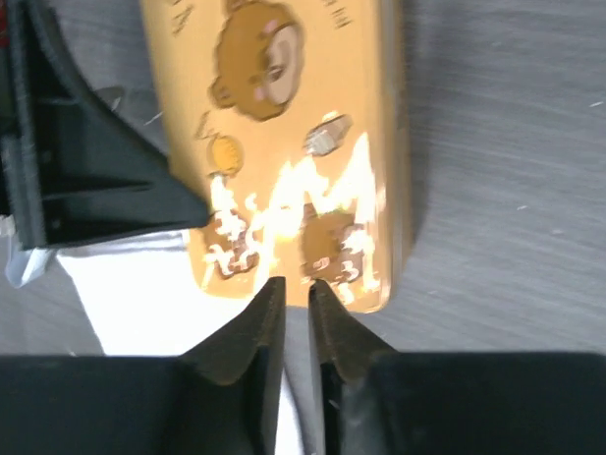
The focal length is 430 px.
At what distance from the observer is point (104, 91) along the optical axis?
0.986ft

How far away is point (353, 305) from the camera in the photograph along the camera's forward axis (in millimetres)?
207

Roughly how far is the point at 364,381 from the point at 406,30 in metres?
0.21

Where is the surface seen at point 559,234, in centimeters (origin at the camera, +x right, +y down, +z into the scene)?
(13.4, 0.4, 22.0)

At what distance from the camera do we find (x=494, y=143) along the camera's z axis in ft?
0.71

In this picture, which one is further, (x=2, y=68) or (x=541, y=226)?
(x=541, y=226)

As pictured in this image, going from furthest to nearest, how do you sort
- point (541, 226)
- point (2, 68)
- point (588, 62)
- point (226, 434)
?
point (541, 226) → point (588, 62) → point (2, 68) → point (226, 434)

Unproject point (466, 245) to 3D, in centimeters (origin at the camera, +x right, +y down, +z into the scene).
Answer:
(9.3, 1.0, 24.1)

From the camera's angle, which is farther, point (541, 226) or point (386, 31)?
point (541, 226)

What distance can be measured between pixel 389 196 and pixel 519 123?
0.08 m

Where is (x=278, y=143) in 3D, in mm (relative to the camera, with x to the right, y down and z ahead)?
(-12, -39, 201)

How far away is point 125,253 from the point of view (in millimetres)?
321

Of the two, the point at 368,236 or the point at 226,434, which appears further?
the point at 368,236

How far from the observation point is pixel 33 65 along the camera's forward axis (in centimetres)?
16.6

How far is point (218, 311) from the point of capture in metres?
0.30

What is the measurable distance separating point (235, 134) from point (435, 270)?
0.14 metres

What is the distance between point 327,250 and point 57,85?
0.14 meters

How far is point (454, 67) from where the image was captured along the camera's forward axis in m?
0.21

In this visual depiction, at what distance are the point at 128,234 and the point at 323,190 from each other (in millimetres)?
96

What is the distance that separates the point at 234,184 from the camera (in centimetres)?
21.7

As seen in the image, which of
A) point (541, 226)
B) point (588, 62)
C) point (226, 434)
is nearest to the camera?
point (226, 434)

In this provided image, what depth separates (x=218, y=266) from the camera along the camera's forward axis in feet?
0.78

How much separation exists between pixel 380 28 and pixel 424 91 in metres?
0.06
